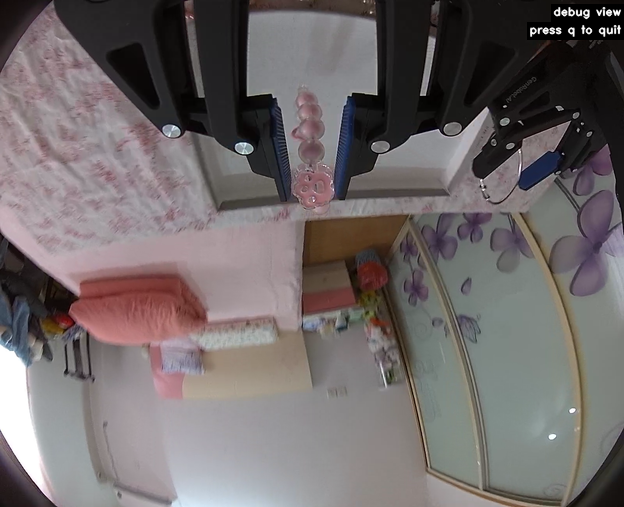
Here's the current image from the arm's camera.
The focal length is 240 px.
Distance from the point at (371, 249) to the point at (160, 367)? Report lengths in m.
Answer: 2.23 metres
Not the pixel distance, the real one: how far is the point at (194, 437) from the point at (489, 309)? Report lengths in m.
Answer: 2.52 metres
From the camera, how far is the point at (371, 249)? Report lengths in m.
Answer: 2.08 metres
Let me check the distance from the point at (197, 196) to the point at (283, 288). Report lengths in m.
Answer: 1.09 metres
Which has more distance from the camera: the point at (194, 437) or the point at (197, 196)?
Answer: the point at (194, 437)
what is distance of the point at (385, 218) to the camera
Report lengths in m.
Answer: 1.72 metres
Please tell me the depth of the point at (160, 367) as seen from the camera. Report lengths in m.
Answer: 1.72 metres
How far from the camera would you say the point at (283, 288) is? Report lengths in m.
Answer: 1.33 metres
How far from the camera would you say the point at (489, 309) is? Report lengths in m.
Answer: 1.04 metres
